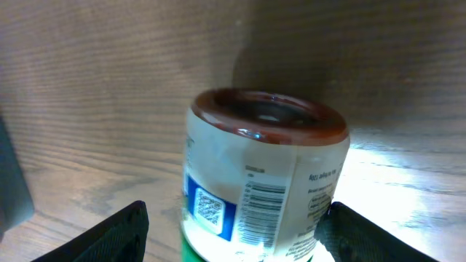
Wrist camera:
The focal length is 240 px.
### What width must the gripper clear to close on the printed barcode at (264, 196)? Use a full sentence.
The real width of the printed barcode at (264, 196) is roughly 12 mm.

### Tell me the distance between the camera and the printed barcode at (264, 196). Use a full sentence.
Relative to the camera, the printed barcode at (264, 196) sits at a depth of 73 mm.

